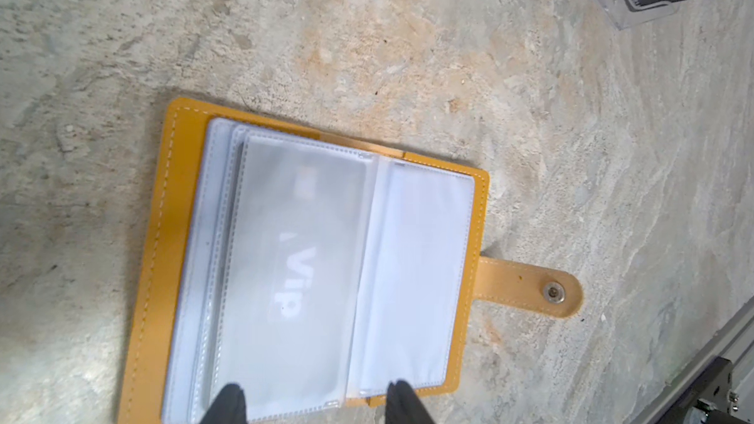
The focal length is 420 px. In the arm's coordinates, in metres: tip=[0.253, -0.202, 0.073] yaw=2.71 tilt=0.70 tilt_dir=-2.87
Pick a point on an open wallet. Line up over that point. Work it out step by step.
Open wallet: at (151, 271)
Where the gripper would land: (228, 311)
Gap right in the image ≈ -0.024 m
Gap up in the image ≈ 0.016 m
Image right, in the arm's axes = (cos(yaw), sin(yaw)) = (cos(2.71), sin(2.71)) = (-0.908, 0.418)
Image up, in the arm's axes = (-sin(yaw), cos(yaw)) = (-0.418, -0.908)
Move = gap right × image right + gap up × image up = -0.024 × (-0.908, 0.418) + 0.016 × (-0.418, -0.908) = (0.015, -0.025) m
Goal = tip + move = (0.253, -0.202) + (0.015, -0.025) = (0.268, -0.227) m
Distance to move = √(0.015² + (-0.025)²) = 0.029 m
Already lined up (within 0.02 m)? 0.029 ≥ 0.02, so no
